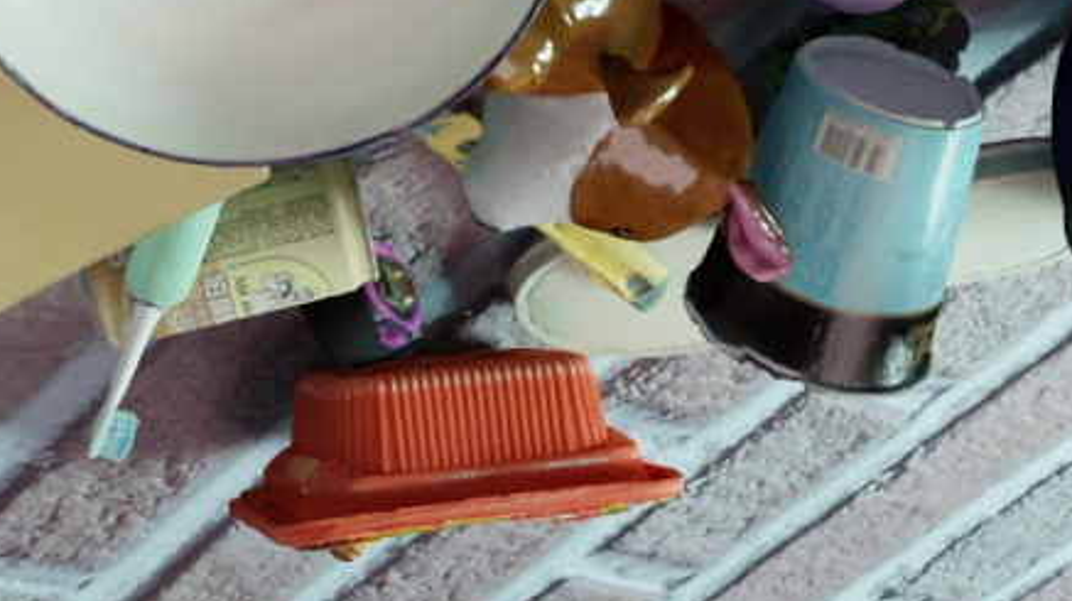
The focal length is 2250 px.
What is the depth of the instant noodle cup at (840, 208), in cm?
91.4
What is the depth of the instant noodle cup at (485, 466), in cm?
102.3
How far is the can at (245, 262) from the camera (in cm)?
92.2
